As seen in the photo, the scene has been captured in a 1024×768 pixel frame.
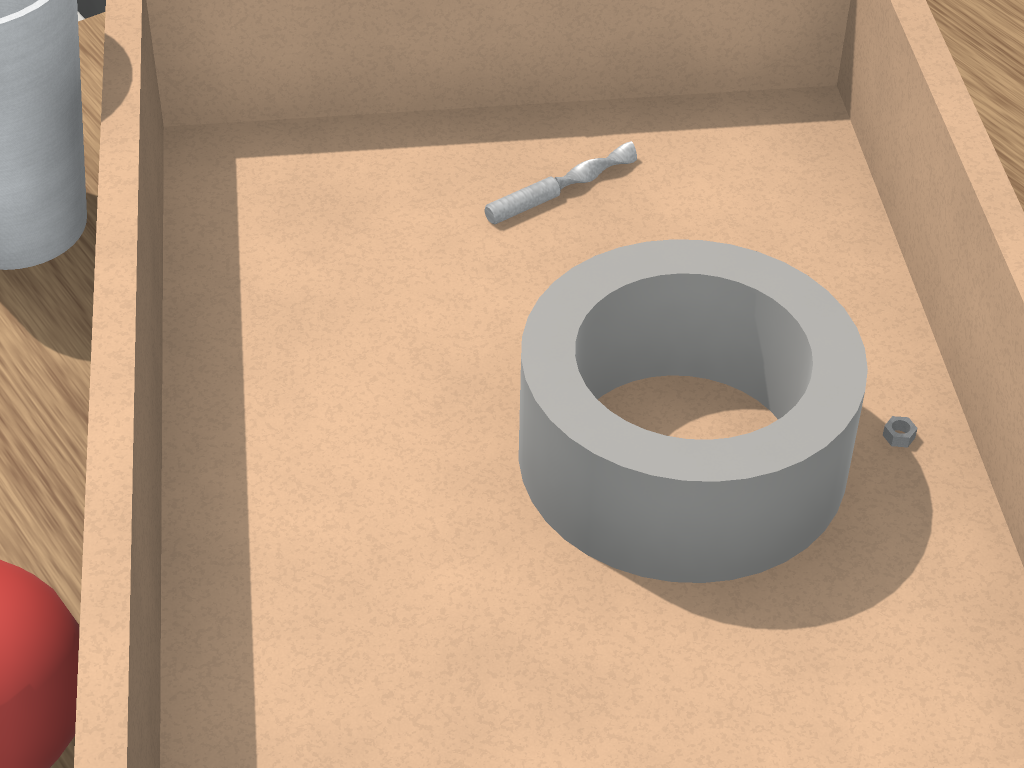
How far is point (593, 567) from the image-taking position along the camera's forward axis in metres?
0.634

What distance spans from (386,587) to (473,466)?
5.9 cm

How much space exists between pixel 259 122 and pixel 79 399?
0.525ft

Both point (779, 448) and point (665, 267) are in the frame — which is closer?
point (779, 448)

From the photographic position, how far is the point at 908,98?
2.366 feet

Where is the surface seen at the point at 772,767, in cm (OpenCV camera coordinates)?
(7.6, 11.2, 58.2)

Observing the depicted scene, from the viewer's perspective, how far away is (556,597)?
626 mm

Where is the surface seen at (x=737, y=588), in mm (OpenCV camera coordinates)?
(71, 65, 629)

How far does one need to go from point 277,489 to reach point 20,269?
0.498 ft

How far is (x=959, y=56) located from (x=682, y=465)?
12.51 inches

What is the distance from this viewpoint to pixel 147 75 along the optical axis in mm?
727

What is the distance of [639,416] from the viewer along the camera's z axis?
0.682 m

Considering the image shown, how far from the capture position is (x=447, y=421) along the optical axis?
67.9cm

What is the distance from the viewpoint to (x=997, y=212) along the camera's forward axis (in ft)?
2.131

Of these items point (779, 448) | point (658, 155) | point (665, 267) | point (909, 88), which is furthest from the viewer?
point (658, 155)

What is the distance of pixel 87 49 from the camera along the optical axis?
832 millimetres

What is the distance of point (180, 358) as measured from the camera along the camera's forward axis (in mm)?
699

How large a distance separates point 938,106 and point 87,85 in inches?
13.63

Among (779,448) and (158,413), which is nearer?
(779,448)

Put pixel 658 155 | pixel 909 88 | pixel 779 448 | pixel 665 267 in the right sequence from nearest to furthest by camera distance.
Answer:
pixel 779 448 < pixel 665 267 < pixel 909 88 < pixel 658 155

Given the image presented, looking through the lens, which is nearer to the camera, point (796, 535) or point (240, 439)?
point (796, 535)

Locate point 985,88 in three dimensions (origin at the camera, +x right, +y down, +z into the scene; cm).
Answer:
(19.6, -12.2, 82.2)

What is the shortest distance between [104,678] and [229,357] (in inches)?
8.07
